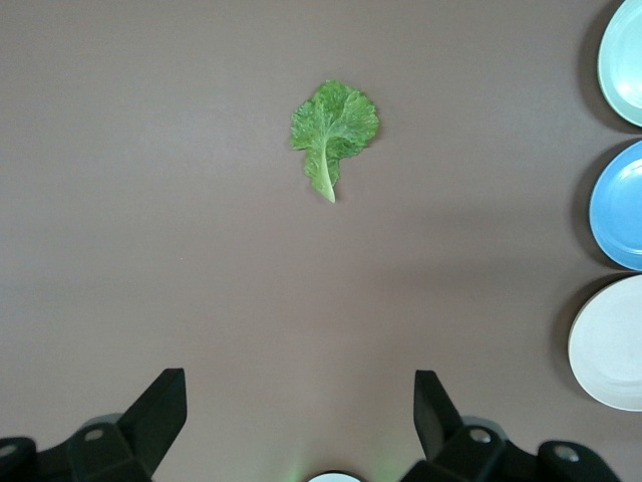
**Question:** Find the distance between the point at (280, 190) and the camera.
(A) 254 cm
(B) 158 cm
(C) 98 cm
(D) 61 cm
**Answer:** (D) 61 cm

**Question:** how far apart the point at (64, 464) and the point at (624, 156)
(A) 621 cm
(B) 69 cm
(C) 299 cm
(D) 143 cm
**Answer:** (B) 69 cm

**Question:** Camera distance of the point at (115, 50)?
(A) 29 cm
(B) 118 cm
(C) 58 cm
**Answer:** (C) 58 cm

